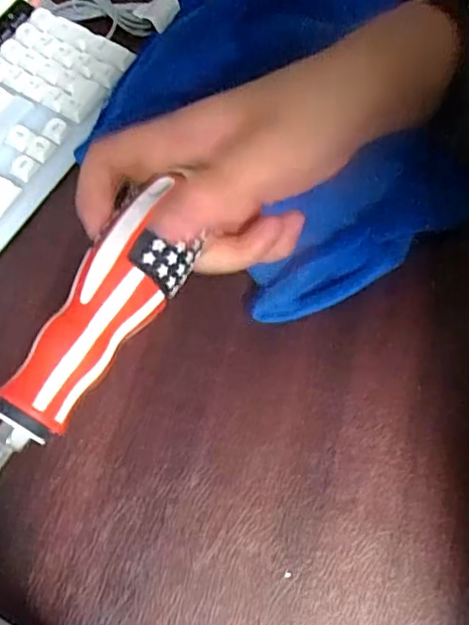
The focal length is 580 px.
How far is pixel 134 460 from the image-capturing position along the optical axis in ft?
1.15

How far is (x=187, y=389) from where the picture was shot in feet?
1.18

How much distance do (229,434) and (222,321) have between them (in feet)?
0.23

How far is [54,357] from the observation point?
0.20 m

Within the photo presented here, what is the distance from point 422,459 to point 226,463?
0.11m

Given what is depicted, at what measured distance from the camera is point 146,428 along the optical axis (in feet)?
1.17

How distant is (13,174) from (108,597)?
0.930 feet

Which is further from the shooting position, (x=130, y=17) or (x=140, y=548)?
(x=130, y=17)

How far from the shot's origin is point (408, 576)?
31.5 centimetres

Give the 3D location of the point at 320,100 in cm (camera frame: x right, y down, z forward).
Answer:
(3.4, -8.5, 23.1)

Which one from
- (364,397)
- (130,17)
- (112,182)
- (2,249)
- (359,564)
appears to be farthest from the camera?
(130,17)

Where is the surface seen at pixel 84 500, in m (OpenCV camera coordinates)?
(-0.090, 0.113, 0.345)

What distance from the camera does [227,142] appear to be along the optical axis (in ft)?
0.69

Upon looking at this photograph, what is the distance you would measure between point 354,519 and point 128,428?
14.4 cm

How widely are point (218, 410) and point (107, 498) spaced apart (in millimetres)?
84

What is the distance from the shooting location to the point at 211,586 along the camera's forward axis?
320 mm

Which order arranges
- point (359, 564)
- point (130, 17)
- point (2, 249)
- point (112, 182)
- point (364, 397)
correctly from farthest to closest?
1. point (130, 17)
2. point (2, 249)
3. point (364, 397)
4. point (359, 564)
5. point (112, 182)

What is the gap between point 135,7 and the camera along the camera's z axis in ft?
1.56

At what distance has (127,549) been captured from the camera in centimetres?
32.9

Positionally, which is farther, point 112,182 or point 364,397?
point 364,397

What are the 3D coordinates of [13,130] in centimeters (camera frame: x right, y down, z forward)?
(-16.1, -13.3, 41.7)

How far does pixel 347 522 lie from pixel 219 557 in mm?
74
